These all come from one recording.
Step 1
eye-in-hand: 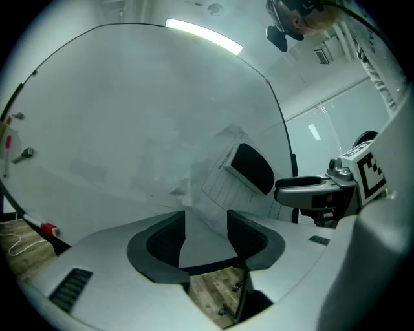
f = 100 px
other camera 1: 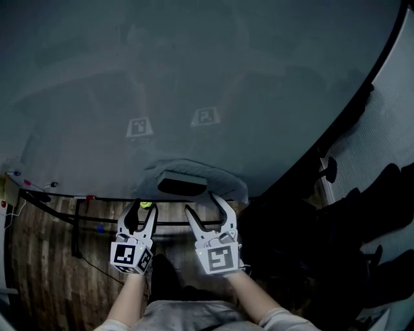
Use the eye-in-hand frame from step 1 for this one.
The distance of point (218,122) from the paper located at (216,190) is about 0.135 m.
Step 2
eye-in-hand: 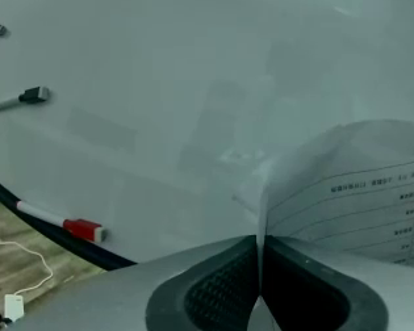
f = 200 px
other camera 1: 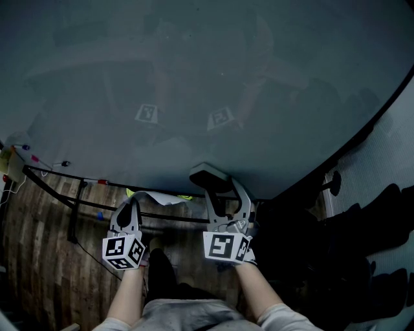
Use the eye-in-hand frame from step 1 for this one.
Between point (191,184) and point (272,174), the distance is 0.164 m.
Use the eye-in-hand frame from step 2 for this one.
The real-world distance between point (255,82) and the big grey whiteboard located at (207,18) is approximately 0.088 m.
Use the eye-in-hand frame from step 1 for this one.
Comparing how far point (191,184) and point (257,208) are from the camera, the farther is point (257,208).
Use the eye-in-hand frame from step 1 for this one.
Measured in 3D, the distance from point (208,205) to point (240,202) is 0.066 m.
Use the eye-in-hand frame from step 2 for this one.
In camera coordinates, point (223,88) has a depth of 0.172 m.
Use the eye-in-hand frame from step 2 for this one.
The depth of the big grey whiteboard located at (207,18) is 0.175 m.
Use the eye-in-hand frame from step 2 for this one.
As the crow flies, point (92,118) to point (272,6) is 0.221 m.
